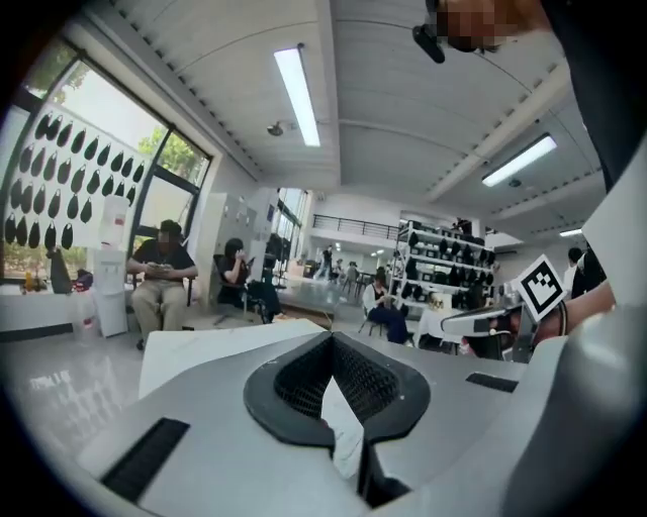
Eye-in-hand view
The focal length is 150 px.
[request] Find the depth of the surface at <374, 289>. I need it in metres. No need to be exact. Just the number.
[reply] 2.28
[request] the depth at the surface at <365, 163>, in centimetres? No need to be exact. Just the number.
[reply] 238
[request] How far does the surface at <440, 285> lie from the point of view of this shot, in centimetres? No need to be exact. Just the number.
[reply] 226
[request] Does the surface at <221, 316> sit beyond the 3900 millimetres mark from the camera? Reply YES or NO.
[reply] NO
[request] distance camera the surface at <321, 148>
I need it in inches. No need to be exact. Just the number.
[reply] 86
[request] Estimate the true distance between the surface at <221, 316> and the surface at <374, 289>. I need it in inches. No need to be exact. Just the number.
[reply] 93
